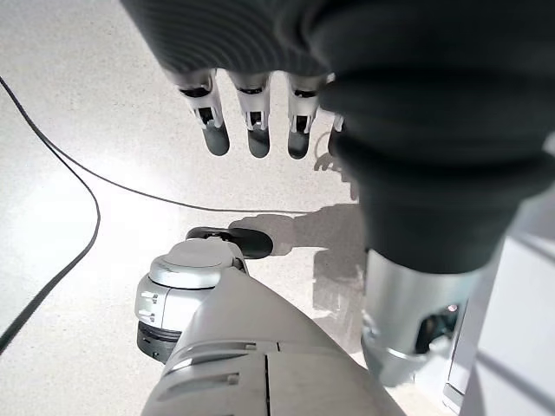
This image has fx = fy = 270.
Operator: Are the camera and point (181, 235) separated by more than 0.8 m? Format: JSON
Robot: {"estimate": false}
